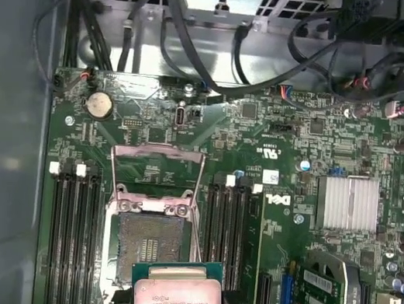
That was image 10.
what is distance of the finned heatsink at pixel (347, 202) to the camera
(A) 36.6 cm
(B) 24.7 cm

B

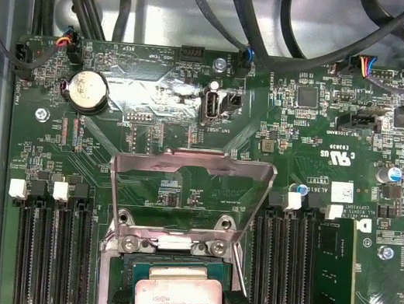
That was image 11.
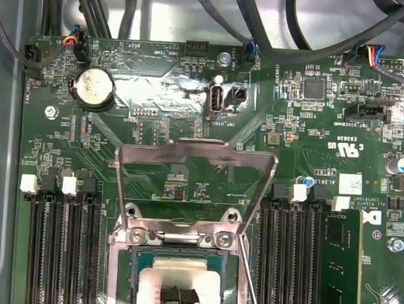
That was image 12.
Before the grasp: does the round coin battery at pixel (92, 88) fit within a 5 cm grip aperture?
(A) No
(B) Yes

B

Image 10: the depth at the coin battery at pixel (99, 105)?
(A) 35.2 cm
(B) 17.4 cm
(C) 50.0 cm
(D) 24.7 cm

D

